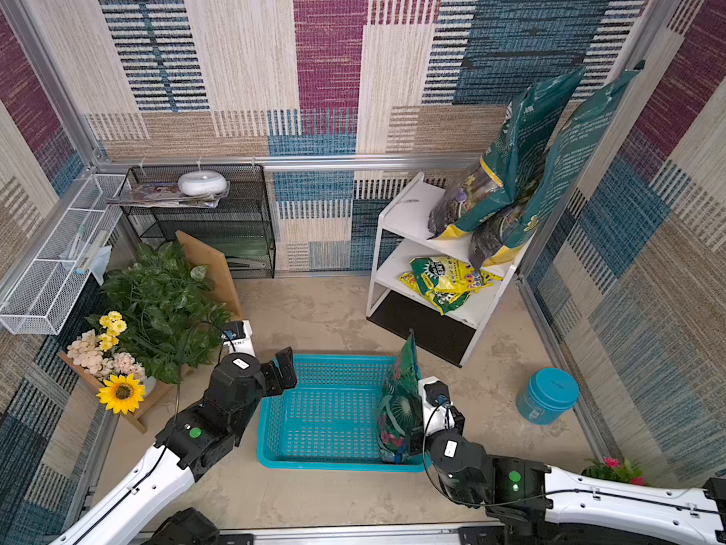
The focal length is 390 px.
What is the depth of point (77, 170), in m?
0.909
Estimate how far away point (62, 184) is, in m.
0.854
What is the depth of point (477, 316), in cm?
91.3
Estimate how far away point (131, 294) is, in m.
0.836
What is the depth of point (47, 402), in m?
0.792
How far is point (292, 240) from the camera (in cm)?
117.1
